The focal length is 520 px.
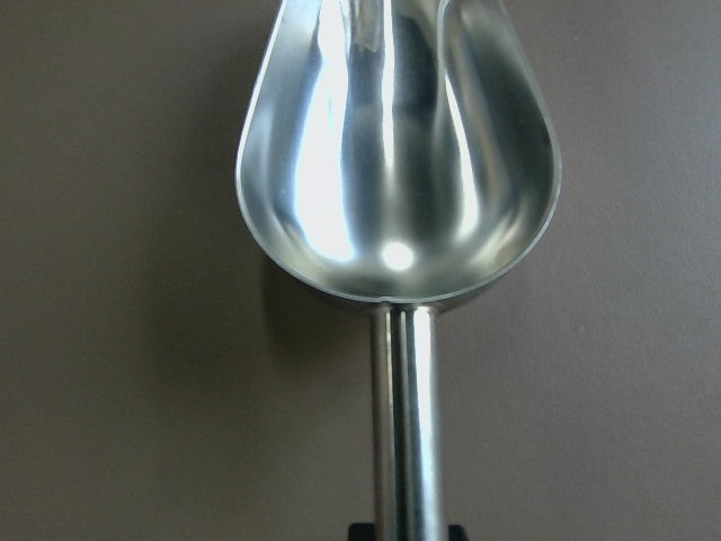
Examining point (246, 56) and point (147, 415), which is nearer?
point (147, 415)

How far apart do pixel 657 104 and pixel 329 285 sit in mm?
148

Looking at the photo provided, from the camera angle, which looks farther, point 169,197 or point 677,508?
point 169,197

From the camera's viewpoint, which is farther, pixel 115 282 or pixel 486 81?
pixel 115 282

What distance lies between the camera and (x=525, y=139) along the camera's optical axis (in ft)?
0.531

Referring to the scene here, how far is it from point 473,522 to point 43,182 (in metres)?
0.204

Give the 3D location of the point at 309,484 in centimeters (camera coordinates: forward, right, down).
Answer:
(17.8, -1.8, 7.3)

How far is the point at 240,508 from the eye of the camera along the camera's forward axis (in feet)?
0.582

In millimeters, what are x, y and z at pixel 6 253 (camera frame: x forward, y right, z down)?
(200, -137, -6)

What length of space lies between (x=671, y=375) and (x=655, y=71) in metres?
0.116

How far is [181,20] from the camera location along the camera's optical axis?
0.216 m

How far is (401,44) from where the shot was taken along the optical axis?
0.171 m

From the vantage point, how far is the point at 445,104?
16.8 centimetres

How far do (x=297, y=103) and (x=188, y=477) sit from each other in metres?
0.132

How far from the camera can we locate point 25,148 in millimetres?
208

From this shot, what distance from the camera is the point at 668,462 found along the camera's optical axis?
0.570 feet

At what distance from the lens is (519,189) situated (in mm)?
156

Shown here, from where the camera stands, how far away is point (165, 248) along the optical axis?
0.197 m

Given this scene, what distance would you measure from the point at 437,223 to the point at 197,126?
0.108 m

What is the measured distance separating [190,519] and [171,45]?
0.182 meters

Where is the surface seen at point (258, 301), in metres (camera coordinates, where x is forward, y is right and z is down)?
(0.191, -0.038, 0.012)
